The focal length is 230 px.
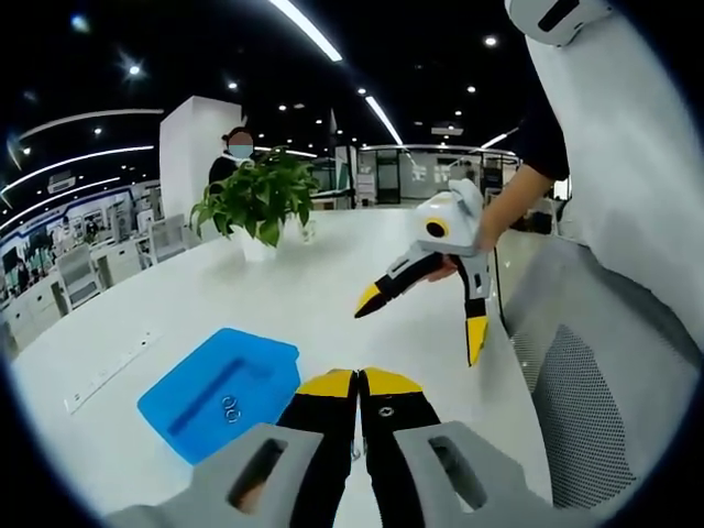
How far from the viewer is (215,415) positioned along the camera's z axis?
17.9 cm

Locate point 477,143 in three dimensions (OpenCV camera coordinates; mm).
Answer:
(3132, -3127, 4826)

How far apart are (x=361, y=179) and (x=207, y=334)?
568.2cm

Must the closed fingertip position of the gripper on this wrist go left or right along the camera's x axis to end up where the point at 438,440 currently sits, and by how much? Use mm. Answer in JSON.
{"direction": "right", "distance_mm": 20}

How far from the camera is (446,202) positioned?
23.7cm

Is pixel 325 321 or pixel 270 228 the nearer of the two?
pixel 325 321

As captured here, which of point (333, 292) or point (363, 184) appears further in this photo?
point (363, 184)

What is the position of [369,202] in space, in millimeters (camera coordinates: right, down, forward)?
(309, -1550, 5714)

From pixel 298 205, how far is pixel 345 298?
324 mm

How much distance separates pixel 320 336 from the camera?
1.091ft

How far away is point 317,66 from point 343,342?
359.2 centimetres

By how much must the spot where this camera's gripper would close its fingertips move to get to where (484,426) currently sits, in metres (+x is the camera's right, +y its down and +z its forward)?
(0.123, 0.101, 0.046)

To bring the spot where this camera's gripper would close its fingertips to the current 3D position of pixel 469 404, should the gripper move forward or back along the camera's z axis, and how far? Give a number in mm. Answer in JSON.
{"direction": "forward", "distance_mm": 78}

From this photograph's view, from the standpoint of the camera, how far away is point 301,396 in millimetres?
79

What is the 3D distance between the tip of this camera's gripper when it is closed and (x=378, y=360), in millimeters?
177

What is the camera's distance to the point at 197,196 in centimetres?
248.0

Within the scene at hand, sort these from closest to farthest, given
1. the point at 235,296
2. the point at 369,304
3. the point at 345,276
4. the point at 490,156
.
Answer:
1. the point at 369,304
2. the point at 235,296
3. the point at 345,276
4. the point at 490,156

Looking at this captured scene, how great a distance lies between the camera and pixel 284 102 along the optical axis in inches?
128.54

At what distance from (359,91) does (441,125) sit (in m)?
2.622

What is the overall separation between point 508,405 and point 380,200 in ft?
19.135

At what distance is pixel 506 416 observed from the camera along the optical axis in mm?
164

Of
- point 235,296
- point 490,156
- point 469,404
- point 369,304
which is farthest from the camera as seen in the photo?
point 490,156

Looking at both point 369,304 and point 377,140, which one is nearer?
point 369,304

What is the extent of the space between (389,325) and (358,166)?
5.742m

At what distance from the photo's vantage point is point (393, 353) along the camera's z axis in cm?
28.9

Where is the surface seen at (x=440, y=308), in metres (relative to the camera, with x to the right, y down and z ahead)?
(0.147, 0.077, 0.384)

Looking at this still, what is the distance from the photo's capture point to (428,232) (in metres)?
0.256
